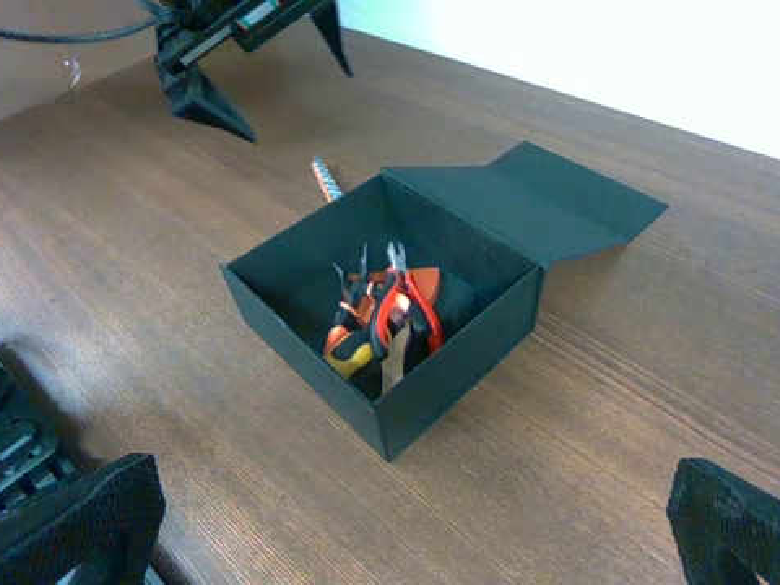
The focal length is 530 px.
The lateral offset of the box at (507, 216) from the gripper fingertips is 8.5 cm right.
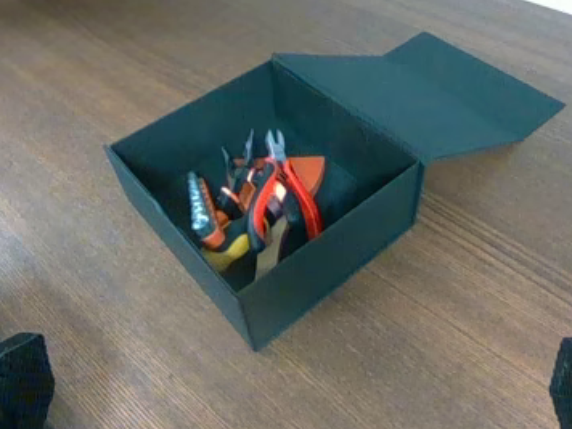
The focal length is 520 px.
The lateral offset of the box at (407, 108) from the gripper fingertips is 9.8 cm right.
